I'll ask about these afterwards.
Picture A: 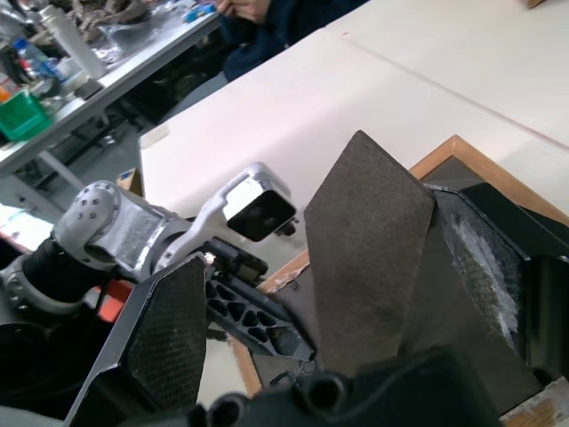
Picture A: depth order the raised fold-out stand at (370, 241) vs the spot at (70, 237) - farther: The spot at (70, 237).
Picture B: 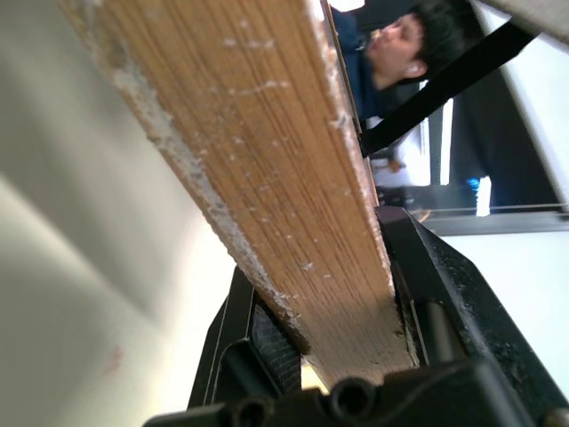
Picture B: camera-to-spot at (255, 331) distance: 65 mm.
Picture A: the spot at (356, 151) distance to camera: 109 mm.
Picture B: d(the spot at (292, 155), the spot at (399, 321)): 40 mm.
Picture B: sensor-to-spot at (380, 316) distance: 68 mm.
